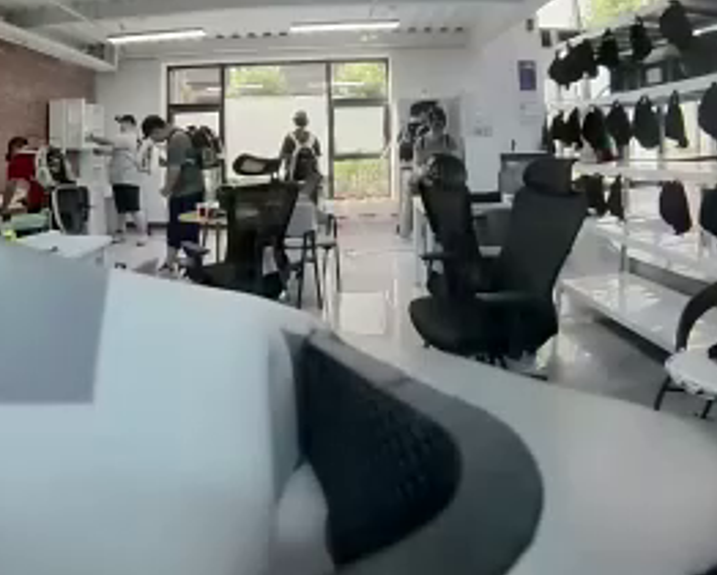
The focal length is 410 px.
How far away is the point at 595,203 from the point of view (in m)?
2.40

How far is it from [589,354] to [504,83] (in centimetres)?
384.7

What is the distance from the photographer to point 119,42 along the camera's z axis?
140.40 inches

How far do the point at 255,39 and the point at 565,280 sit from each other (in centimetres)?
399.1

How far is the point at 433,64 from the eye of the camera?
15.069 ft

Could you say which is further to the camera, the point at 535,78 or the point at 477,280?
the point at 535,78

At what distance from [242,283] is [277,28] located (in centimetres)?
319.3

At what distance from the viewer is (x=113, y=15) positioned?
3.14m

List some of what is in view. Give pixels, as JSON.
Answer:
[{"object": "cloth", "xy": [83, 499]}]

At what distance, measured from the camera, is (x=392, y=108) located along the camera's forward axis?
4463 mm

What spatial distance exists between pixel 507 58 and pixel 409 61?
1.35 metres

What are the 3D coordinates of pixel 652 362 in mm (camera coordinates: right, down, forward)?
(1582, 503, 2164)

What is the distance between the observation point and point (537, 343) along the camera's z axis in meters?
1.73

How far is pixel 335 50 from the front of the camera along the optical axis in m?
4.14

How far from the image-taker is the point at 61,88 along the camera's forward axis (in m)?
4.12

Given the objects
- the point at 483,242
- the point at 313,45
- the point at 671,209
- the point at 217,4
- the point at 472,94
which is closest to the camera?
the point at 671,209

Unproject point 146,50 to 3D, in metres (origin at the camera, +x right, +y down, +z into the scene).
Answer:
(-2.513, -2.633, 3.885)

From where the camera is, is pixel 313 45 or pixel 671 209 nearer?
pixel 671 209
